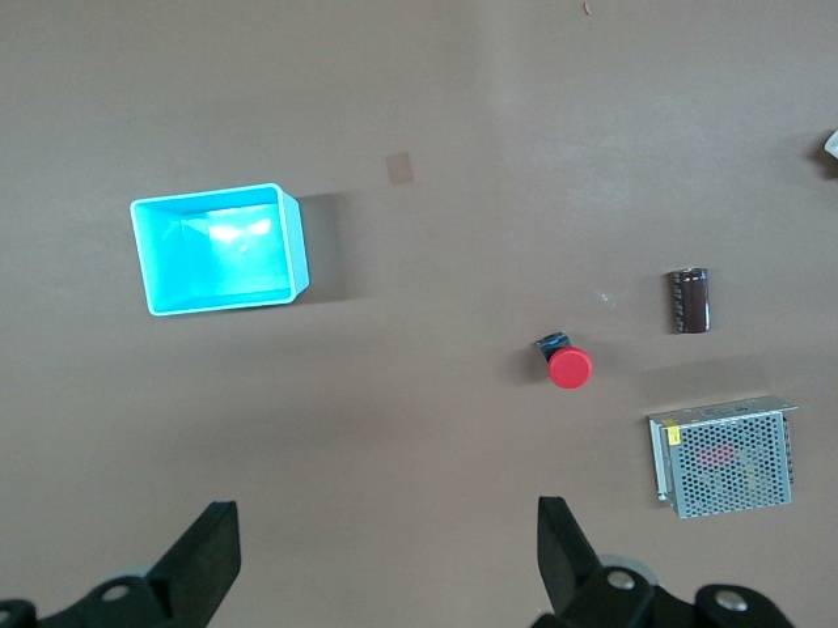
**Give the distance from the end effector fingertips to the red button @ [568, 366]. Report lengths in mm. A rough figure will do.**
322 millimetres

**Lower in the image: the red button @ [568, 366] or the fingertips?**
the fingertips

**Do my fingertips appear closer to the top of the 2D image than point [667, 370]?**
no

